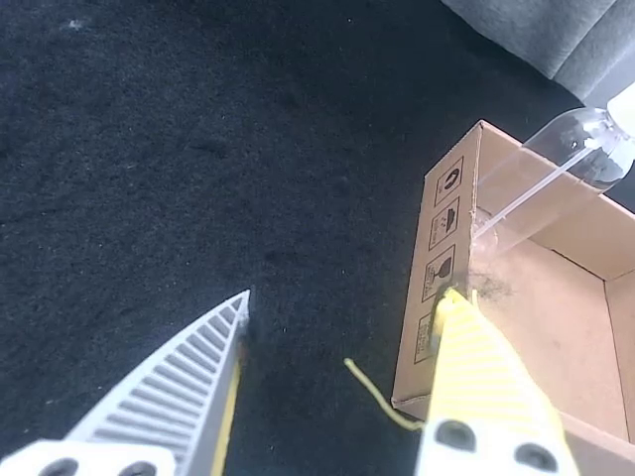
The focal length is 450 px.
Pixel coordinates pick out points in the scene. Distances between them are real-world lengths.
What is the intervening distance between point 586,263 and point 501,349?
24.6cm

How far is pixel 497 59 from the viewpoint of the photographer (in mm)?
425

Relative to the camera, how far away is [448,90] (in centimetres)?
35.5

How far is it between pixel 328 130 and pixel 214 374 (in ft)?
0.679

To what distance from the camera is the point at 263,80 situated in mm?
278

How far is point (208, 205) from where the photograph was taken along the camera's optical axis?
221 millimetres

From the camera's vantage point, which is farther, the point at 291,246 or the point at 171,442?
the point at 291,246

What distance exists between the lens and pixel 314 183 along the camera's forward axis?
0.254 meters

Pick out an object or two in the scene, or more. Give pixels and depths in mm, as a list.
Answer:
- cardboard box (436,248): 229 mm

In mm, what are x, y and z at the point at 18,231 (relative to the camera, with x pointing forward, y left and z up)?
(181, 115, 0)

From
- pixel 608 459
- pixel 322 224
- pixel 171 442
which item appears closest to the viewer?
pixel 171 442

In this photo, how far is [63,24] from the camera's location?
0.782ft

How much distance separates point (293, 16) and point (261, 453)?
278 millimetres

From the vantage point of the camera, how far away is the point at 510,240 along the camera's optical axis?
0.266 m

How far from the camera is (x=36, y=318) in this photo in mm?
169

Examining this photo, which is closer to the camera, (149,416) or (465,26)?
(149,416)

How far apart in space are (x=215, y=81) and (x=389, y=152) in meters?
0.116

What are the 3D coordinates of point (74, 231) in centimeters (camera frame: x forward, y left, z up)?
(19.0, 9.7, 0.0)
